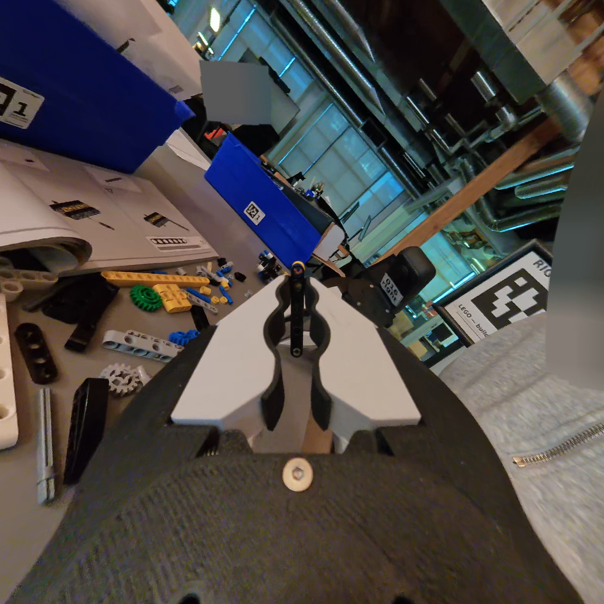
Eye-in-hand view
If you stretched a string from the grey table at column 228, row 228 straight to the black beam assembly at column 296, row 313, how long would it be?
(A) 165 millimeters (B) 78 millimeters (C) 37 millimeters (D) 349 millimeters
(D)
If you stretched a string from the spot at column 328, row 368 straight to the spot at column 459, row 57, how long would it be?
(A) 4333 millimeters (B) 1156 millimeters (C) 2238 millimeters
(A)
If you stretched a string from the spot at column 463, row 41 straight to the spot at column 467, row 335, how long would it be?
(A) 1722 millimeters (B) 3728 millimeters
(B)
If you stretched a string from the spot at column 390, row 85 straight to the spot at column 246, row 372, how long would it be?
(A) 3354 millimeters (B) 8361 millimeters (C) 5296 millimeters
(C)
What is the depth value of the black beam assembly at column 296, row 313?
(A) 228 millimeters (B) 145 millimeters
(B)
